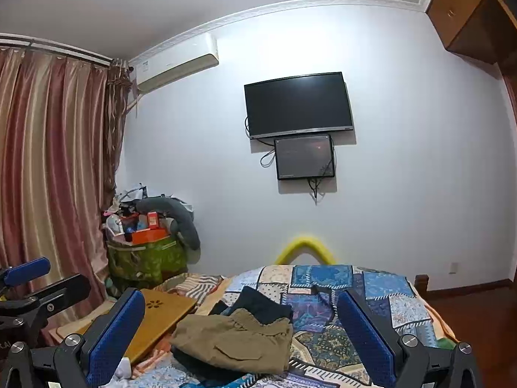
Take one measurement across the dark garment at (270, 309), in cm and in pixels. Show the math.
Real size ≈ 17.8 cm
Edge pixels: (236, 299), (292, 316)
Size in the image = √((292 − 236)² + (316 − 299)²) = 59 px
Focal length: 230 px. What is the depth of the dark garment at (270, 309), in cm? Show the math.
Distance = focal length × real size / size in the image = 230 × 17.8 / 59 = 69.4 cm
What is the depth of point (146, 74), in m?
1.689
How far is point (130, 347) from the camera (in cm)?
62.5
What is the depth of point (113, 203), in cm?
187.2
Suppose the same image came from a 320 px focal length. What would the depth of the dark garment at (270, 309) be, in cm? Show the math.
Distance = focal length × real size / size in the image = 320 × 17.8 / 59 = 96.5 cm
